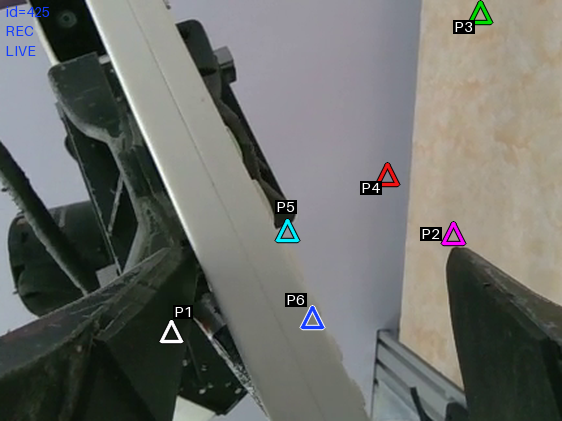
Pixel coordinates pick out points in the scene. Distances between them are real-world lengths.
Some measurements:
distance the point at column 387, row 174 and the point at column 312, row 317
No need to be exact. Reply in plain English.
About 679 mm apart.
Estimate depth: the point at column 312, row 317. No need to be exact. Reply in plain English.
Depth: 125 mm.
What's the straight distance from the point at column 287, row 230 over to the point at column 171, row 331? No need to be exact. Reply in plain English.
Straight line: 636 mm.
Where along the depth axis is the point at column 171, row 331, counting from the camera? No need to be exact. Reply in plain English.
That's 128 mm.
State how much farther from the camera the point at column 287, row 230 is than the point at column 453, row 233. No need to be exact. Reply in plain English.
About 144 mm.
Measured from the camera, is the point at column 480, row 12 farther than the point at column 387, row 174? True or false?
False
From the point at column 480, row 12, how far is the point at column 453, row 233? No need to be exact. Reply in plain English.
242 mm or so.
